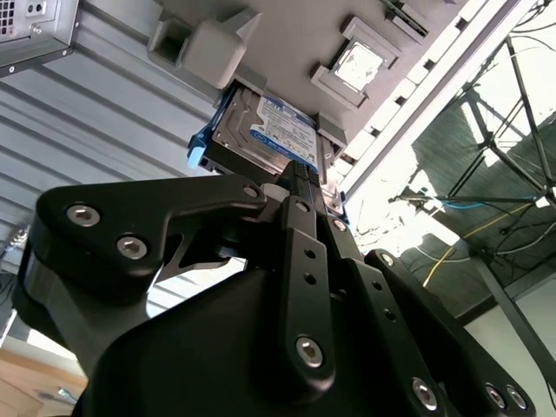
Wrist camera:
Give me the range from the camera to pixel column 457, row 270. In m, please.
1.52 meters
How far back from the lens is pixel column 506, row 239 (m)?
1.43 meters
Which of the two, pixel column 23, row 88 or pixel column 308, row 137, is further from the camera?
pixel column 23, row 88
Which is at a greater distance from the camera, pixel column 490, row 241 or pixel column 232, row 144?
pixel column 490, row 241
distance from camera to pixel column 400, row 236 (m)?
1.45 meters
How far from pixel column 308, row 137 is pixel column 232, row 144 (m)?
0.10 meters
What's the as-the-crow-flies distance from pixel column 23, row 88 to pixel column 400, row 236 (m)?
1.38 meters
